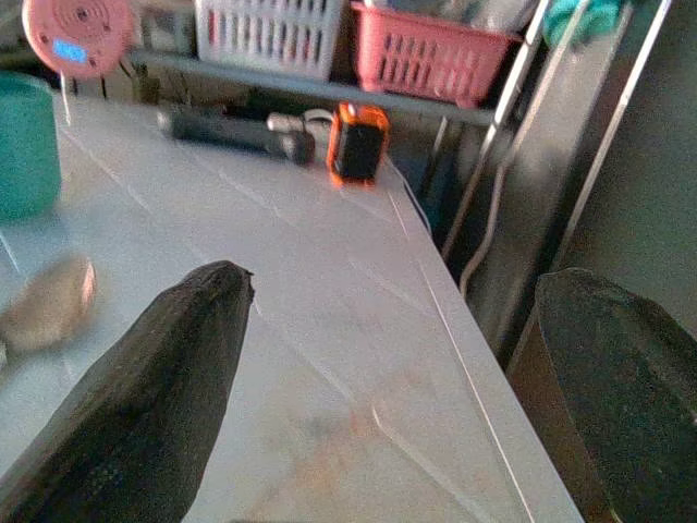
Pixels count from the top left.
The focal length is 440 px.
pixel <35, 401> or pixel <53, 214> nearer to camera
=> Pixel <35, 401>.
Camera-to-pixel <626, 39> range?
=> 0.557 meters.
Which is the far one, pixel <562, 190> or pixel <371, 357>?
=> Pixel <562, 190>.
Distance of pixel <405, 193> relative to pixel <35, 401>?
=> 0.455 meters.
